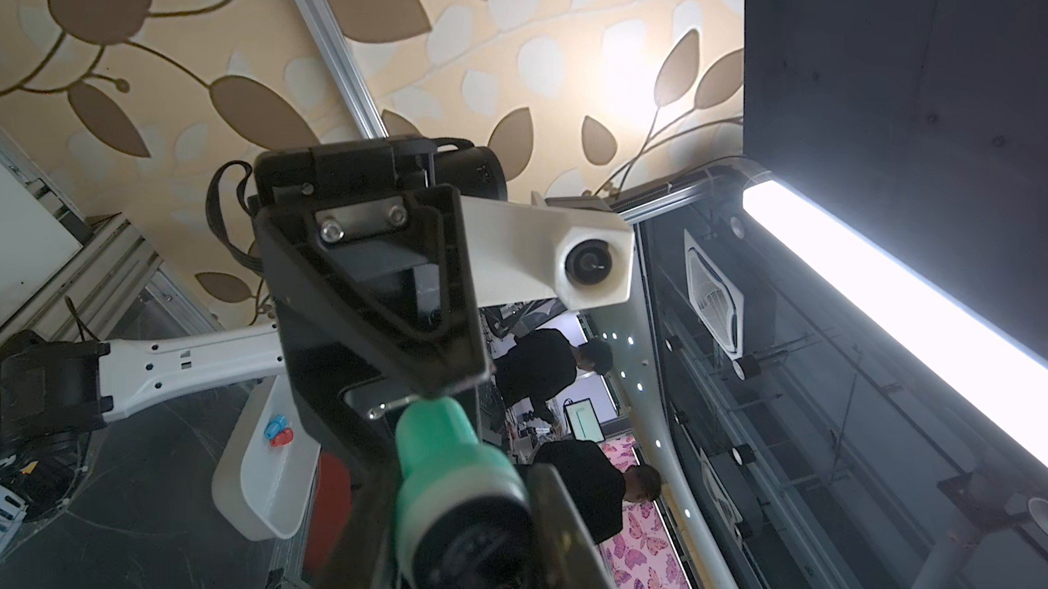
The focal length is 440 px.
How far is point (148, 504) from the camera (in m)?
0.553
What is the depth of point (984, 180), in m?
2.218
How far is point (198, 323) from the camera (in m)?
0.736
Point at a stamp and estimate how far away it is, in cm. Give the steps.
Location: (448, 489)
Edges: (396, 501), (529, 504)
Apparent size = sqrt((529 - 396)^2 + (504 - 501)^2) = 133 px
True size: about 2.2 cm
Distance = focal length * true size / apparent size = 440 * 2.2 / 133 = 7.3 cm
